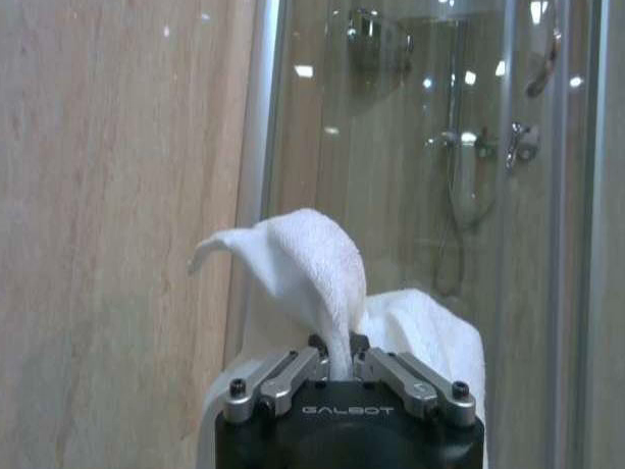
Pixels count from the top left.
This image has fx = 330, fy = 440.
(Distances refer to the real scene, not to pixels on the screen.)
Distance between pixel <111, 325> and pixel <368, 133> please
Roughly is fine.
411 millimeters
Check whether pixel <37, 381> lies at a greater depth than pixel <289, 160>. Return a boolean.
False
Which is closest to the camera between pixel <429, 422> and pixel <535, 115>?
Pixel <429, 422>
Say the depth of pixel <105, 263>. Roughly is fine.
327 millimeters
